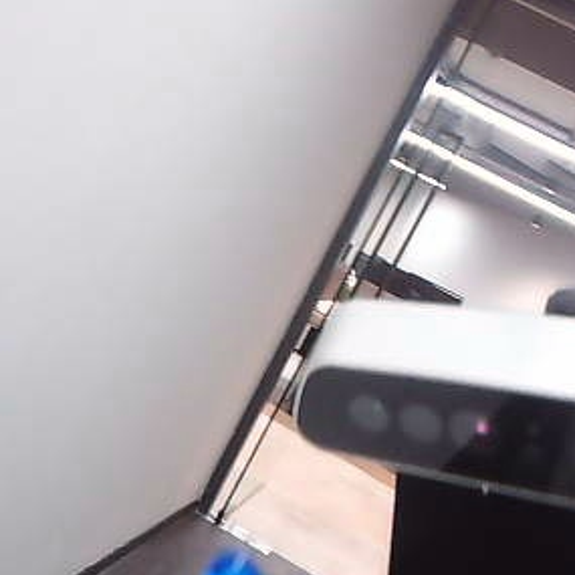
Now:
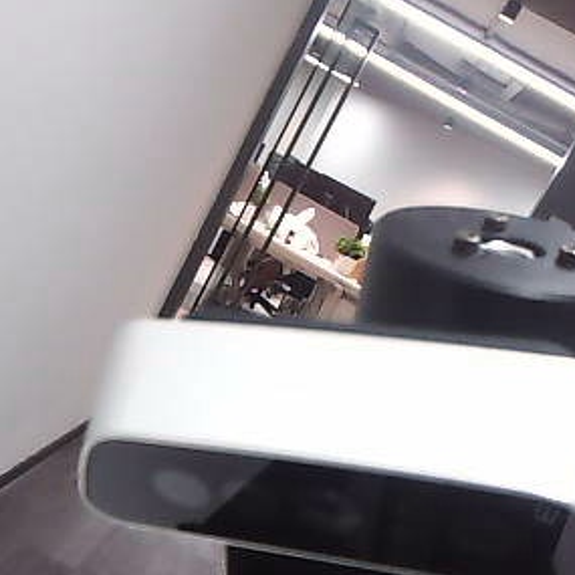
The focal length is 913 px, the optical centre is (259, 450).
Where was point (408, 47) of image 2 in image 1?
[493, 150]
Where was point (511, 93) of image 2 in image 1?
out of view
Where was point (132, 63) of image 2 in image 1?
[223, 177]
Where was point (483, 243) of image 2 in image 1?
moved
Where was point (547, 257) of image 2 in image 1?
moved
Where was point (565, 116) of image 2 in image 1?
out of view
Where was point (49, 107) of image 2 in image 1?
[145, 221]
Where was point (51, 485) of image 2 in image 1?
out of view
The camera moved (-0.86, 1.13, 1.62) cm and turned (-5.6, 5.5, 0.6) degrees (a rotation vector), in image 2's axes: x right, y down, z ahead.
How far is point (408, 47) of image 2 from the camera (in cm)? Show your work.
In image 1: (493, 150)
Lens distortion: small
Without the rotation = (493, 150) rotated by (5.6, -5.5, -0.6) degrees = (405, 53)
Parallax in y = 53 − 47 = 6 px, too small to triangulate
Depth ≈ 377.9 cm
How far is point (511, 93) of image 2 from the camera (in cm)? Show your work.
In image 1: out of view, so can't triangulate
Depth ≈ 372.4 cm
